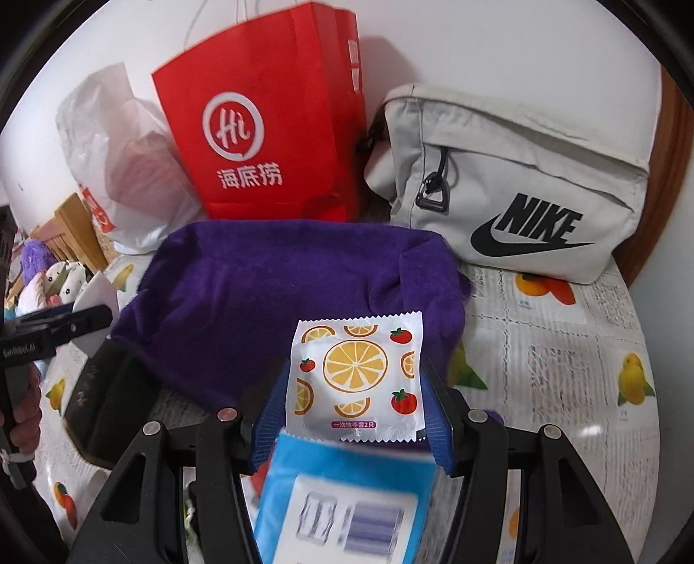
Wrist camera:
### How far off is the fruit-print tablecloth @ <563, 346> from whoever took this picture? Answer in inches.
About 7.8in.

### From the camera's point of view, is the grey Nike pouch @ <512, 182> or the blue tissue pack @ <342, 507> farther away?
The more distant is the grey Nike pouch.

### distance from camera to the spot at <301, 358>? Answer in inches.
Estimated at 4.8in.

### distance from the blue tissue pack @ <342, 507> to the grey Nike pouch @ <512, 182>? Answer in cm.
They're about 26.9cm apart.

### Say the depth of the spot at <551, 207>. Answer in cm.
I'd say 19.0cm.

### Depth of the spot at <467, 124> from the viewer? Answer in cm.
It's about 18.6cm away.

